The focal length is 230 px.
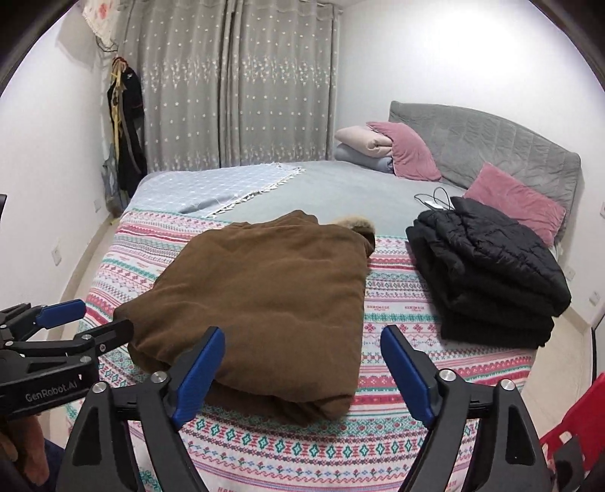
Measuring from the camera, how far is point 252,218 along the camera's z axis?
713mm

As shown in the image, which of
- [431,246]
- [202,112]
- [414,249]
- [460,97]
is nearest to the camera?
[431,246]

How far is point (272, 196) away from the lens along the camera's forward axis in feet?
2.969

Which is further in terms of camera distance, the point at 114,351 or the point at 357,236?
the point at 357,236

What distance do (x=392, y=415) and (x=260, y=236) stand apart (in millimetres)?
314

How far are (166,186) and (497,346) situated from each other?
4.612 feet

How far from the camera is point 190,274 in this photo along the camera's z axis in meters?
0.276

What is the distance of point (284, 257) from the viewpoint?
342 mm

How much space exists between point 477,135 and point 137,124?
9.318ft

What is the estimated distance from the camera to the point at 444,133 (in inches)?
54.59

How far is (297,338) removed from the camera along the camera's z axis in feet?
0.713

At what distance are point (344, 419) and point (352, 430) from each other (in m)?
0.016

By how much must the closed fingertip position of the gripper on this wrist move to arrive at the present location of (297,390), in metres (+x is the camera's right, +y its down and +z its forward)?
(-0.007, 0.070, 0.052)

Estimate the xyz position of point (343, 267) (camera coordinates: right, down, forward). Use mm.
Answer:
(57, 2, 332)

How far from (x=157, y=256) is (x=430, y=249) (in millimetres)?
611

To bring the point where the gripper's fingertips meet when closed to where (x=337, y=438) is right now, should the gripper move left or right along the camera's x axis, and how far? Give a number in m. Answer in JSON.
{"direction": "right", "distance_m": 0.034}

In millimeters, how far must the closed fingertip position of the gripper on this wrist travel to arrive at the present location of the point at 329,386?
93

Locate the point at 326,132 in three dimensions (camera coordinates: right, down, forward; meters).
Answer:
(0.275, -1.617, 2.509)

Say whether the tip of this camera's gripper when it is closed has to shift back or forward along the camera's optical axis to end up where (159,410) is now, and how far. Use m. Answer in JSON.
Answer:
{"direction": "back", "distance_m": 0.072}

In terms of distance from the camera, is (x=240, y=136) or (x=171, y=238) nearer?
(x=171, y=238)

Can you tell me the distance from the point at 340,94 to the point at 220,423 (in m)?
3.129

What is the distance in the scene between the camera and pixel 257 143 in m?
2.211

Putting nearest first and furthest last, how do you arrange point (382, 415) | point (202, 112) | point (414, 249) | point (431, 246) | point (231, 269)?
point (382, 415) → point (231, 269) → point (431, 246) → point (414, 249) → point (202, 112)

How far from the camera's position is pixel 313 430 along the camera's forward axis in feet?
0.674

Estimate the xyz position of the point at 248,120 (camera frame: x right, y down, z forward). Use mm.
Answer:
(-567, -1485, 2015)

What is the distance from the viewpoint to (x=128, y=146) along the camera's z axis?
1.429 m

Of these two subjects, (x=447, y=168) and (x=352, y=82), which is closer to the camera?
(x=447, y=168)
